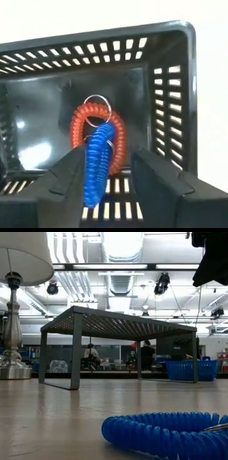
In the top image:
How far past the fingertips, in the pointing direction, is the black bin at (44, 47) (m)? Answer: 0.015 m
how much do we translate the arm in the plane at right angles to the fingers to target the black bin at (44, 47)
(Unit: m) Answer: Left: 0.034 m / up: 0.053 m
